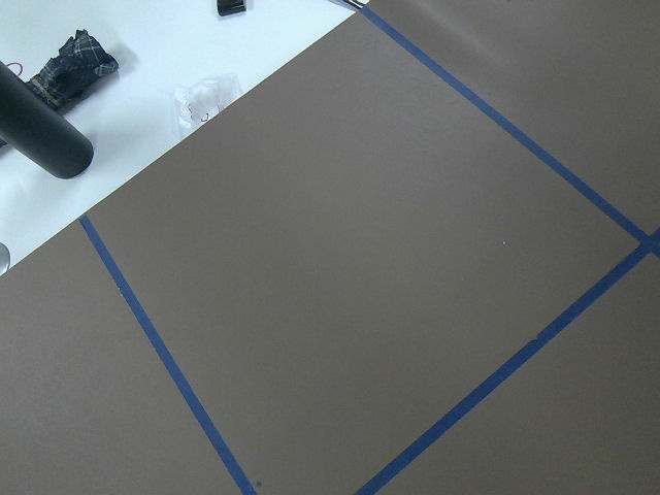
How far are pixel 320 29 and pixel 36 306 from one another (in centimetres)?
52.3

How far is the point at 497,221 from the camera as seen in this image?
0.453 metres

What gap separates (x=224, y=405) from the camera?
436mm

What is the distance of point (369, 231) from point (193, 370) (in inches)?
8.45

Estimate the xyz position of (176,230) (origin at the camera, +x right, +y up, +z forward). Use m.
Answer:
(-0.162, 0.020, 0.506)

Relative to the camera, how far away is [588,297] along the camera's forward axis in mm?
417

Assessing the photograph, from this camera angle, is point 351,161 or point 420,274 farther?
point 351,161

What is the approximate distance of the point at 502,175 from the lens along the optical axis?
0.468m

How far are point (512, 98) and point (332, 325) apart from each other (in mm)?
297

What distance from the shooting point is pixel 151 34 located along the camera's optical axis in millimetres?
754

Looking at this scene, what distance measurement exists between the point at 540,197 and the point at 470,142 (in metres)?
0.088

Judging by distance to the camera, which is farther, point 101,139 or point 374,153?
point 101,139

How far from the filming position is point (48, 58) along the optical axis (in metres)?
0.771

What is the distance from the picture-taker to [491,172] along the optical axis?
1.545ft

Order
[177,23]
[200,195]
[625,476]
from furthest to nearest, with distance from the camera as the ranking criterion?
[177,23] → [200,195] → [625,476]

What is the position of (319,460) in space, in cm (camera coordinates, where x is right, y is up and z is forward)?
(-0.9, -18.0, 40.7)

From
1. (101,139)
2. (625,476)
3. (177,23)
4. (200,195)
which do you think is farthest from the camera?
(177,23)

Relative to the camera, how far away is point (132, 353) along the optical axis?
18.42 inches

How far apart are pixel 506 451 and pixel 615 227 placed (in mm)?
222

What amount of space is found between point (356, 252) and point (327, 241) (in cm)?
3.1

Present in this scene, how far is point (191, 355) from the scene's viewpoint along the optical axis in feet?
1.500

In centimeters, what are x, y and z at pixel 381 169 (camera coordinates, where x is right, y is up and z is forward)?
(5.2, 8.2, 49.1)

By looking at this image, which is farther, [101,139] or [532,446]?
[101,139]
